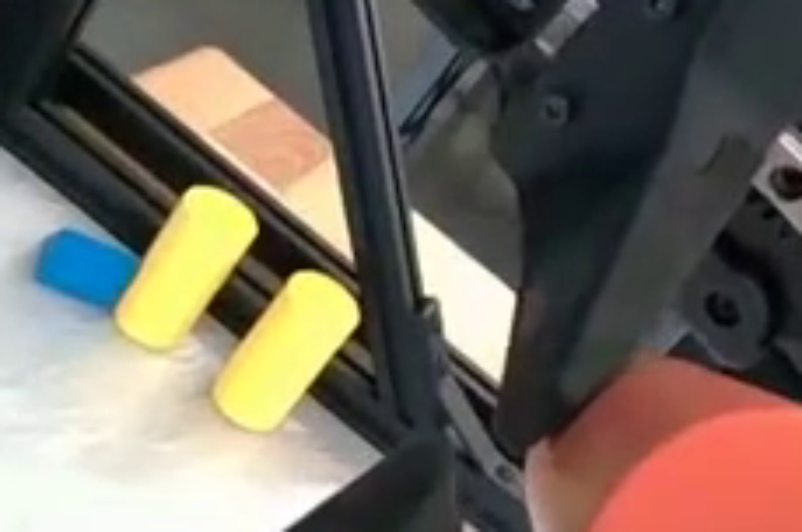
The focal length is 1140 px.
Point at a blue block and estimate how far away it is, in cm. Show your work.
Position in the image: (85, 267)
Opposite edges: (41, 248), (128, 285)
Size in pixels = √((128 − 41)² + (285 − 248)²) = 95 px
Actual size ≈ 3.4 cm
Distance from the camera = focal length × actual size / size in pixels = 1140 × 3.4 / 95 = 40.8 cm
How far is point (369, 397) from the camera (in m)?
0.474
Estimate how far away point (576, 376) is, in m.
0.124
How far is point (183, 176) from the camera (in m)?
0.499
